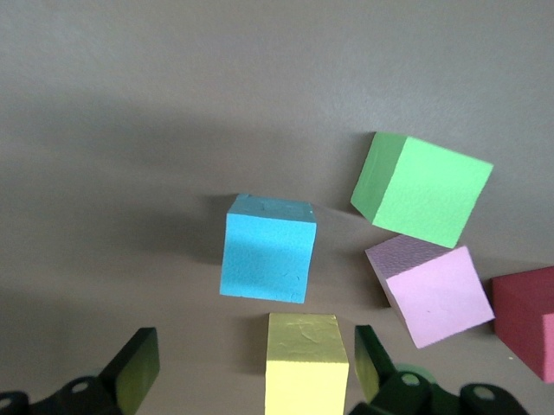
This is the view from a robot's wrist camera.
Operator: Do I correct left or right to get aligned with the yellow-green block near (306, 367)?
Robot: right
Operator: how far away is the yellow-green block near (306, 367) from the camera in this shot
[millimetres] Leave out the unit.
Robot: 242
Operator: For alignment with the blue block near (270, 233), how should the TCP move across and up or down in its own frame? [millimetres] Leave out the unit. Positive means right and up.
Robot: 6, 39
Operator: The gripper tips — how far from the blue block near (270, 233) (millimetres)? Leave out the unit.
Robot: 65
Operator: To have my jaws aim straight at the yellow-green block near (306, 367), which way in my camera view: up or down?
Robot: down
